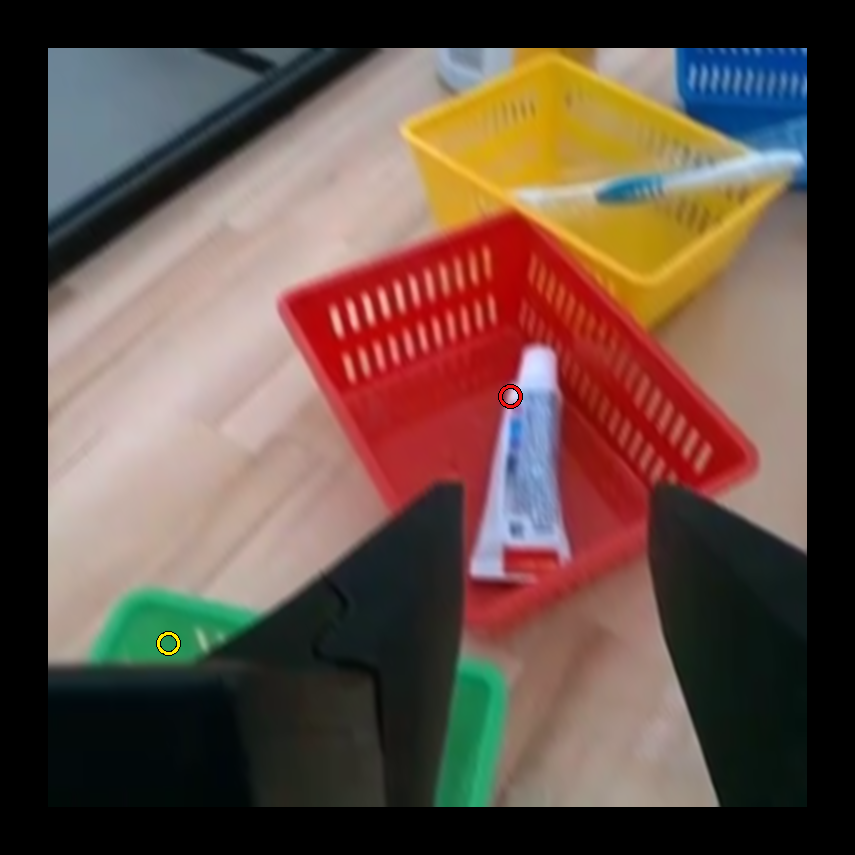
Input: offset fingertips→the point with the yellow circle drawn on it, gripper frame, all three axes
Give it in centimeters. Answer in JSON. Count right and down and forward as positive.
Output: {"right_cm": -10.1, "down_cm": 8.5, "forward_cm": 8.0}
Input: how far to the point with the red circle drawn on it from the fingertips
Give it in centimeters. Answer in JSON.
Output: {"estimate_cm": 19.5}
